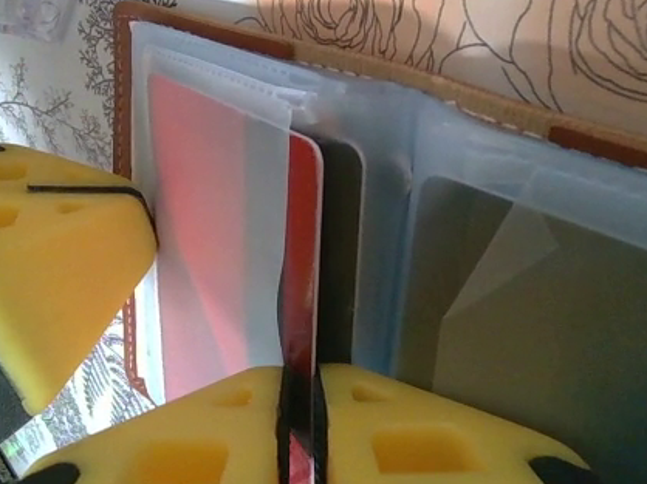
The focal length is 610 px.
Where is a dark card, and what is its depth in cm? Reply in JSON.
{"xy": [336, 240], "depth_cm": 8.2}
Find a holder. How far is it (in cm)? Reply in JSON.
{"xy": [537, 109], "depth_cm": 7.0}
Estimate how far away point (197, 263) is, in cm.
11.7
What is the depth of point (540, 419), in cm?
6.9
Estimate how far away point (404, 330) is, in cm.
8.2
